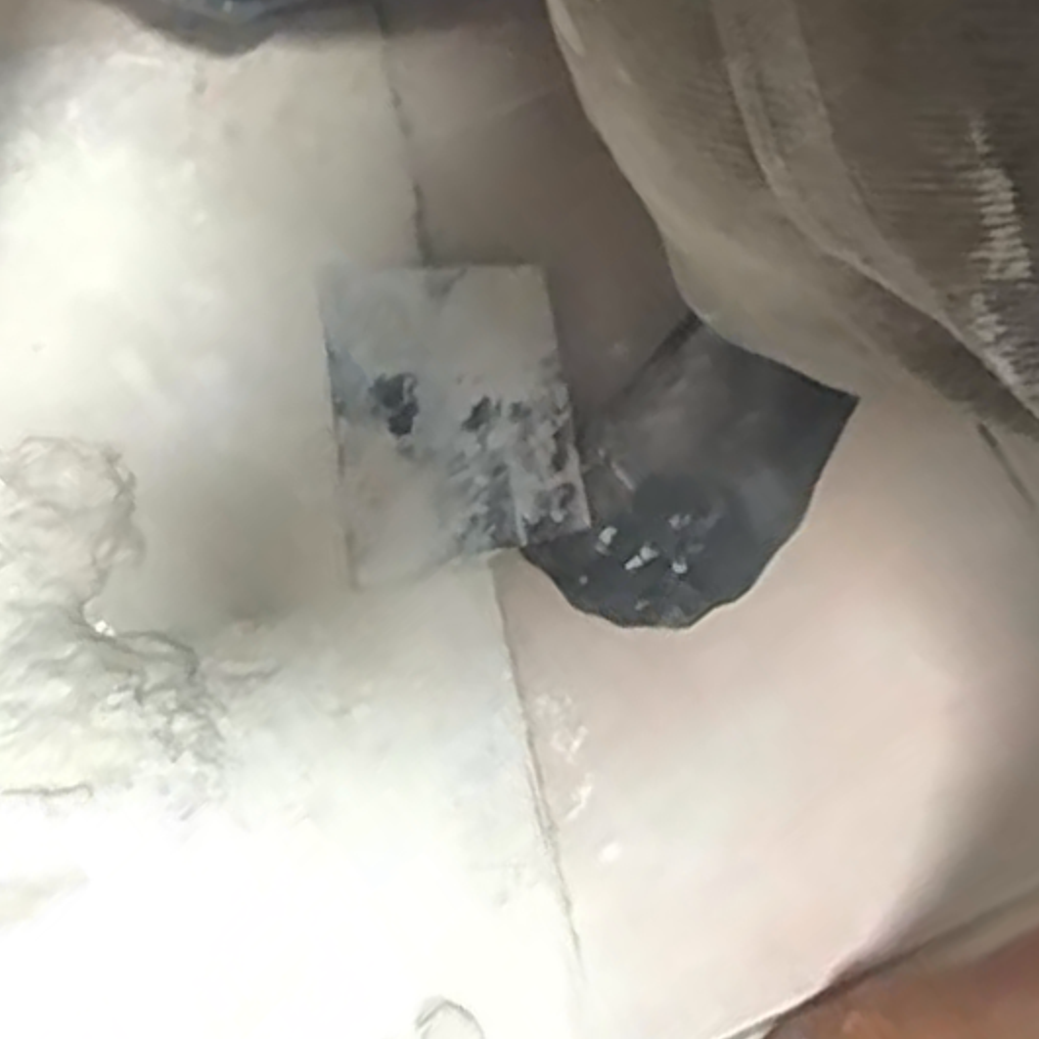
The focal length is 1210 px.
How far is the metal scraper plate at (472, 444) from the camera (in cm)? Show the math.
Edges: (401, 268), (401, 583)
Actual size ≈ 13.3 cm
Apparent size = 583 - 268 = 315 px
Depth = focal length · actual size / apparent size = 1210 · 13.3 / 315 = 51.1 cm
